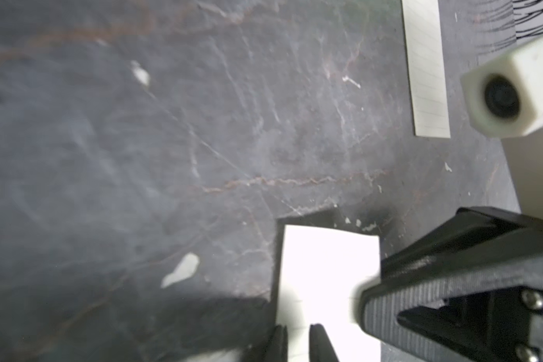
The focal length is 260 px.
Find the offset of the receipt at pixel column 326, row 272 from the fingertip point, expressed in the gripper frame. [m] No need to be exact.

right 0.01m; up 0.01m; forward 0.02m

